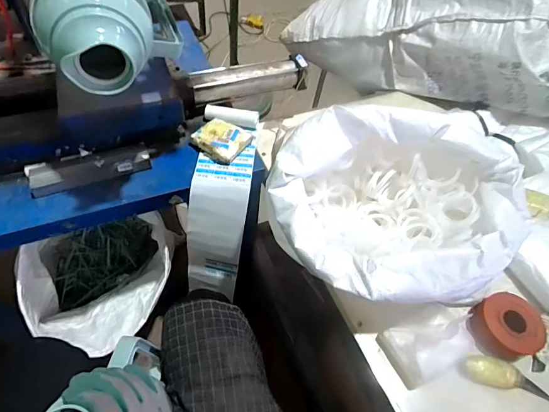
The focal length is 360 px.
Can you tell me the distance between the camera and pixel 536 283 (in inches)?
26.07

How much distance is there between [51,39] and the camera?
1.378ft

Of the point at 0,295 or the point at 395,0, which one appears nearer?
the point at 0,295

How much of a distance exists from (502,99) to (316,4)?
636 mm

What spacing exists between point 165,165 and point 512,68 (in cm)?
81.7

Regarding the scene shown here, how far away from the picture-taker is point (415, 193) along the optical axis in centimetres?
62.1

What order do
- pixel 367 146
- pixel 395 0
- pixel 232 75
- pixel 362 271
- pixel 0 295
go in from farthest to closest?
pixel 395 0, pixel 0 295, pixel 232 75, pixel 367 146, pixel 362 271

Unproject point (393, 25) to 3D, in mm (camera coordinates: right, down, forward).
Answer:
(332, -503, 994)

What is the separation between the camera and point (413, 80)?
0.978 meters

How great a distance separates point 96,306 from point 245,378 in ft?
1.869

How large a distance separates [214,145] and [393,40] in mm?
637

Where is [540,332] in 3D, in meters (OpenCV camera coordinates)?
(0.437, 0.207, 0.596)

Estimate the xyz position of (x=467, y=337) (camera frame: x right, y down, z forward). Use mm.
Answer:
(299, 204, 562)

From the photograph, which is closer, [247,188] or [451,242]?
[451,242]

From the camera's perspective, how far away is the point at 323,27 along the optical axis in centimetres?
111.1

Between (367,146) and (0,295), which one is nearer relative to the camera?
(367,146)

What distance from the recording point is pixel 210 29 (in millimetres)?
2248

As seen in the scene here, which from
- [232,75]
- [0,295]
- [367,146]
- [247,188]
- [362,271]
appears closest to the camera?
[362,271]

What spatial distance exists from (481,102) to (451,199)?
0.475 metres

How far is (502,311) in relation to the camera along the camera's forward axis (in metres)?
0.613

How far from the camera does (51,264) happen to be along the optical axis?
109.8 centimetres

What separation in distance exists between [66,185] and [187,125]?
259 mm

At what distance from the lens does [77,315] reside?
0.908m
